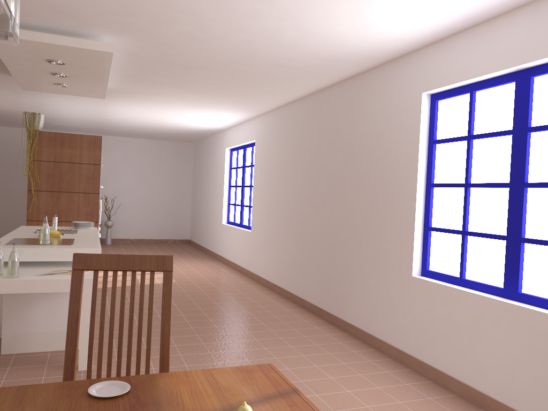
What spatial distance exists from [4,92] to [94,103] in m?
1.14

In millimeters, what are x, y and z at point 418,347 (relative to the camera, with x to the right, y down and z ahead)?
(1103, 1083, 3617)

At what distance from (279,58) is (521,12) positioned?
1964 mm

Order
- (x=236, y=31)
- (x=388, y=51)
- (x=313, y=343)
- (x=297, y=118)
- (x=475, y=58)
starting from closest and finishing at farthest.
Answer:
(x=475, y=58) → (x=236, y=31) → (x=388, y=51) → (x=313, y=343) → (x=297, y=118)

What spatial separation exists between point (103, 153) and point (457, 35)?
930cm

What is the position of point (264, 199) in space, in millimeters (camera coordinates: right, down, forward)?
(-145, -82, 6932)

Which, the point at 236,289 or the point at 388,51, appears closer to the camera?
the point at 388,51

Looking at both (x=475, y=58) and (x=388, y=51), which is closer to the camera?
(x=475, y=58)

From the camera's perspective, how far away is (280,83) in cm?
510

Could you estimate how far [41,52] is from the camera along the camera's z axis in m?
3.86

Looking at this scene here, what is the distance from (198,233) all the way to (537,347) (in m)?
8.84

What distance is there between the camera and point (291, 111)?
6106 mm

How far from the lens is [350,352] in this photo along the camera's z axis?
3998mm

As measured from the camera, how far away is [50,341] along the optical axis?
3.67m

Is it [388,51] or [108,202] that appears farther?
[108,202]

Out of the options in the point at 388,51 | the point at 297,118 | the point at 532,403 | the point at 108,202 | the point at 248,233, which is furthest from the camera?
the point at 108,202

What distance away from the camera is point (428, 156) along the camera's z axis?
3722 millimetres

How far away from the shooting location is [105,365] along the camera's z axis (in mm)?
3439

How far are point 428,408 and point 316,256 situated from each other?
8.06 ft

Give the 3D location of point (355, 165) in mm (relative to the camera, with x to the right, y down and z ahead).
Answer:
(788, -385, 4581)

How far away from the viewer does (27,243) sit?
3828 millimetres

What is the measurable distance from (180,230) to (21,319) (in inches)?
321

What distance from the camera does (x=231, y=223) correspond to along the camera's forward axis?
8.76 metres
